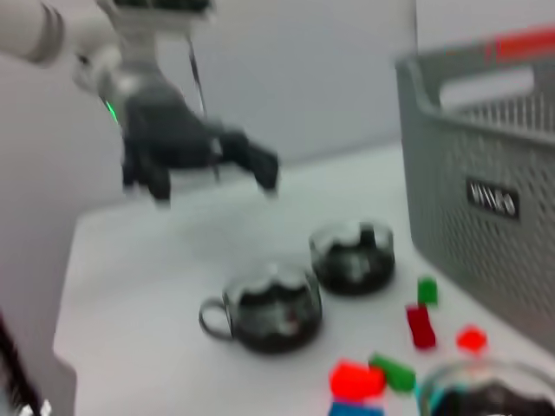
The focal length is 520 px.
[request] Given the point at (68, 230) and the point at (56, 356), return the one farther from the camera.
A. the point at (68, 230)
B. the point at (56, 356)
[reply] A
[request] Based on this photo, what's the distance between the point at (127, 350) and the point at (56, 356)?
A. 0.12 metres
B. 0.04 metres
C. 0.07 metres
[reply] C
[request] distance the point at (68, 230) and the point at (538, 341)
A. 1.55 metres
B. 0.72 metres
[reply] B
